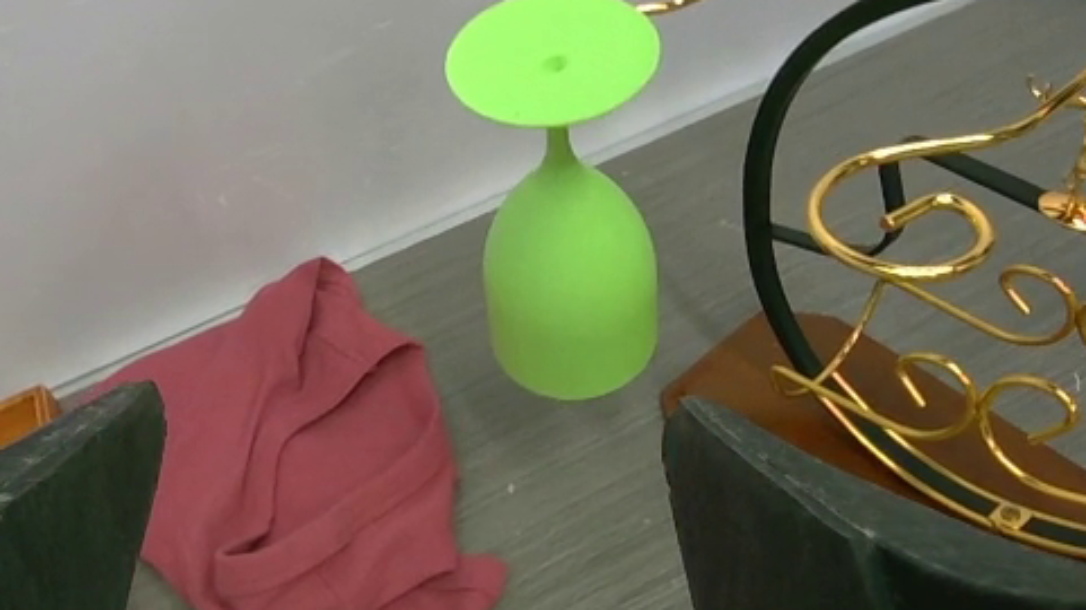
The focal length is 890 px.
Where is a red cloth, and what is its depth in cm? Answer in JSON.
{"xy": [301, 527], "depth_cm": 44.3}
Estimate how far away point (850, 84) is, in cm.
67.8
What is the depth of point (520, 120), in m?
0.29
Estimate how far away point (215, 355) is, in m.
0.56
